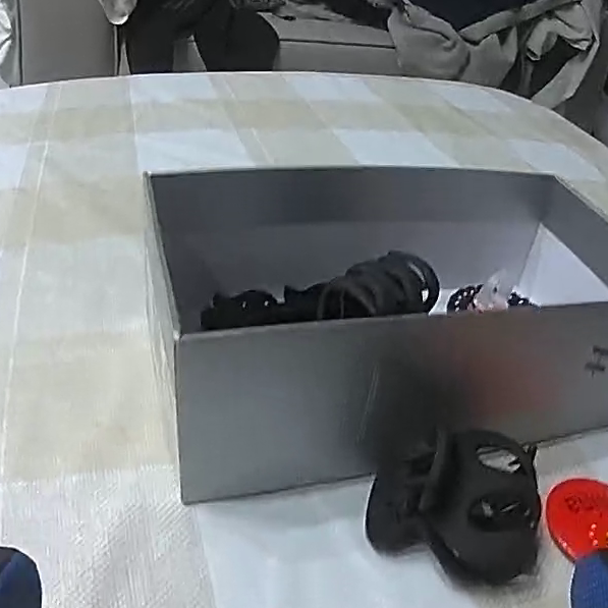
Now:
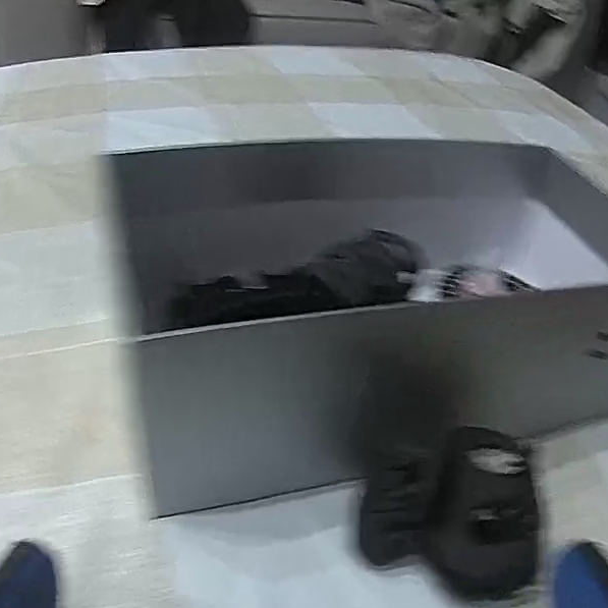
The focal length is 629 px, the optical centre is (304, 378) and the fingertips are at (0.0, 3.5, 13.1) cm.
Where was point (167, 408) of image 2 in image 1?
[197, 406]
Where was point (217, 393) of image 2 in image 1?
[245, 391]
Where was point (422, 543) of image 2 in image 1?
[430, 531]
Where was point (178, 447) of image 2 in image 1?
[207, 441]
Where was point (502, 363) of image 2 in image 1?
[507, 372]
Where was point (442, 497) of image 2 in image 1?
[447, 488]
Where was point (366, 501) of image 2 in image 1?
[379, 493]
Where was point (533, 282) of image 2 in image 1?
[537, 300]
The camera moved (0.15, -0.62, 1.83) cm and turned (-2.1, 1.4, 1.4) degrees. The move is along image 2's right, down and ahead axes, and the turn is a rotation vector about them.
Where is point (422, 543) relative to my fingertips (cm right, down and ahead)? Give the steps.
In image 1: (430, 531)
Lens distortion: small
Without the rotation = (430, 531) rotated by (2.1, -1.4, -1.4) degrees = (417, 503)
Parallax in y = 503 − 543 = -40 px
Pixels from centre = 503 − 378 = 125 px
Depth = (focal length × move down − pixels from centre × move ahead) ÷ parallax = (629 × (-0.62) − 125 × 1.83) ÷ (-40) = (-389.98 − 228.75) ÷ (-40) = -618.73 ÷ (-40) = 15.5 cm
Right of the camera ≈ 3.0 cm
Down from the camera ≈ 4.2 cm
Offset = (right, down, depth) − fingertips = (3.0, 4.2, 15.5) − (0.0, 3.5, 13.1) = (3.0, 0.7, 2.4) cm
Would closing now pinch that exact spot? no
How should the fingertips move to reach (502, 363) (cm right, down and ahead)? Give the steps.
In image 1: (507, 372)
Lens distortion: small
Without the rotation = (507, 372) rotated by (2.1, -1.4, -1.4) degrees = (490, 344)
Parallax in y = 344 − 363 = -19 px
Pixels from centre = 344 − 378 = -34 px
Depth = (focal length × move down − pixels from centre × move ahead) ÷ parallax = (629 × (-0.62) − (-34) × 1.83) ÷ (-19) = (-389.98 − (-62.22)) ÷ (-19) = -327.76 ÷ (-19) = 17.3 cm
Right of the camera ≈ 5.6 cm
Down from the camera ≈ -0.4 cm
Offset = (right, down, depth) − fingertips = (5.6, -0.4, 17.3) − (0.0, 3.5, 13.1) = (5.6, -3.9, 4.2) cm
Would closing now pinch that exact spot? no
